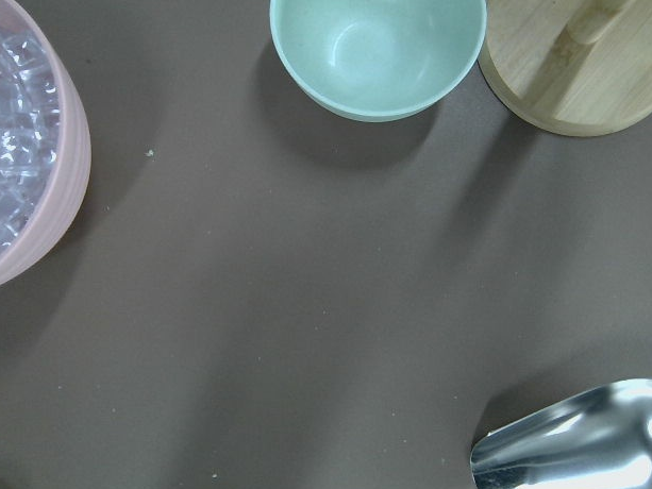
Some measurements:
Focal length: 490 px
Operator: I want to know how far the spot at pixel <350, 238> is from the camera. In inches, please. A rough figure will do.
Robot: 14 in
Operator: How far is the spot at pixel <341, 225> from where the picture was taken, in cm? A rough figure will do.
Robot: 35 cm
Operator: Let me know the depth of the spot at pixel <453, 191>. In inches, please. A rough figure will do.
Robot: 14 in
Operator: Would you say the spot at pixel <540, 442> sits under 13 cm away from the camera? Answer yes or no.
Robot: no
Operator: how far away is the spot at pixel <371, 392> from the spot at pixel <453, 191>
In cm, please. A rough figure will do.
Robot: 15 cm
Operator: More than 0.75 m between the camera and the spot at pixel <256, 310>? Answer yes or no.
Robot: no
